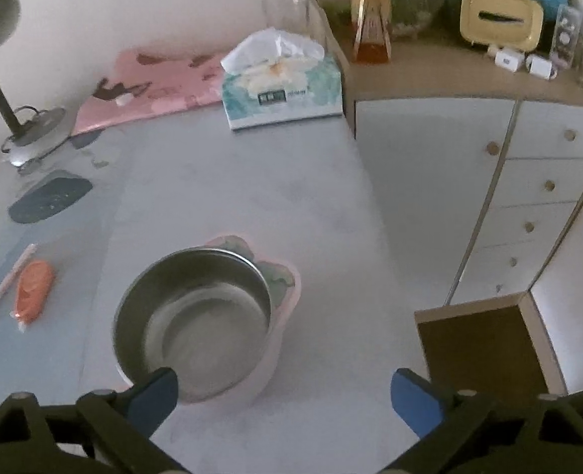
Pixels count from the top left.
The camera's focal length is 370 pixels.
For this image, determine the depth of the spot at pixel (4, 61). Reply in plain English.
From the viewpoint of this photo, the spot at pixel (4, 61) is 0.645 meters away.
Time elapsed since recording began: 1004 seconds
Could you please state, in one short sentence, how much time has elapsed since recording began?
The elapsed time is 1004 seconds.
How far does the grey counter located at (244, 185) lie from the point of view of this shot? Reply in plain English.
The camera is separated from the grey counter located at (244, 185) by 0.447 meters.
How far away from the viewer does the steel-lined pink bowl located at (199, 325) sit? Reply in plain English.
Relative to the camera, the steel-lined pink bowl located at (199, 325) sits at a depth of 0.291 meters.
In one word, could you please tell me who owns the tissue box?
Unknown
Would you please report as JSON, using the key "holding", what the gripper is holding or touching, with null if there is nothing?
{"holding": null}
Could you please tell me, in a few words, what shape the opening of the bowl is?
Round, slightly oval from this angle.
